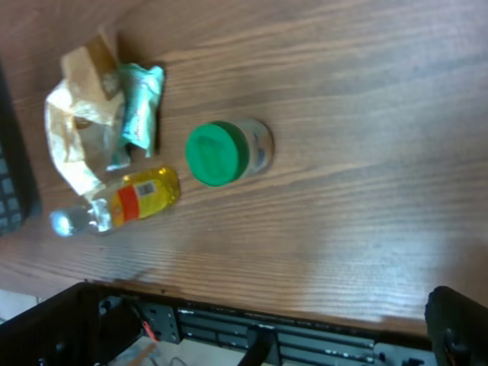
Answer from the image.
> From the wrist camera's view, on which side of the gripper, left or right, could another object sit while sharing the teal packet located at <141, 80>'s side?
left
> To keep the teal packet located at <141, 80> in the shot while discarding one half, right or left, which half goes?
right
